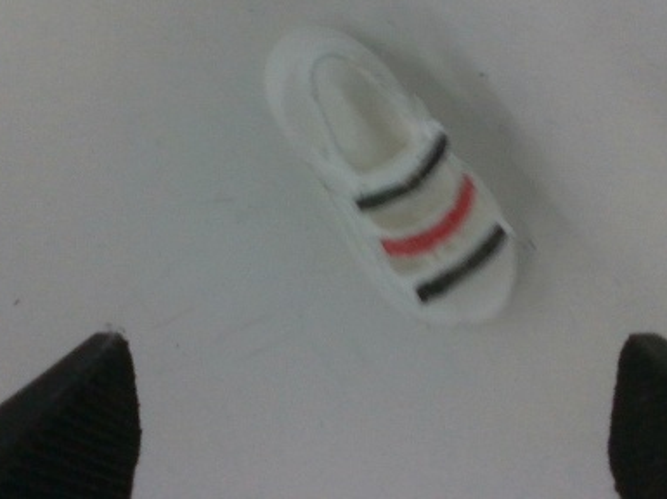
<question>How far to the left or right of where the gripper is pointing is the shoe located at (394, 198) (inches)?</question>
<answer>Right 0.5 in.</answer>
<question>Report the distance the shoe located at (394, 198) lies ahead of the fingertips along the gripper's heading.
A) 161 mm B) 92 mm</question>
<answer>A</answer>
